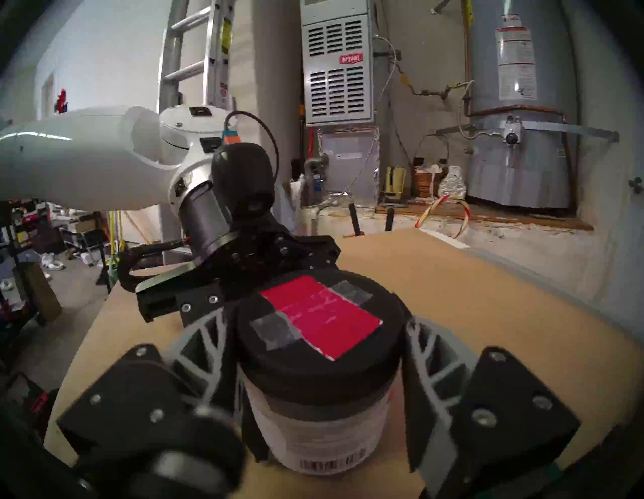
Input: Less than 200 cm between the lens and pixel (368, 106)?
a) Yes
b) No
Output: a
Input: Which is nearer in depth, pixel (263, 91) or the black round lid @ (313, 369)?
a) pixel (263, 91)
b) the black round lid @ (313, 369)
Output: b
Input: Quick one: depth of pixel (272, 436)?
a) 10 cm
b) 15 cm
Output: a
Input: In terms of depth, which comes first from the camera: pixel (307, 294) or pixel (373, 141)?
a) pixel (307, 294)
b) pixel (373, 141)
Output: a
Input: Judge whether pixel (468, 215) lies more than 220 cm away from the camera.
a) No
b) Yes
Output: a
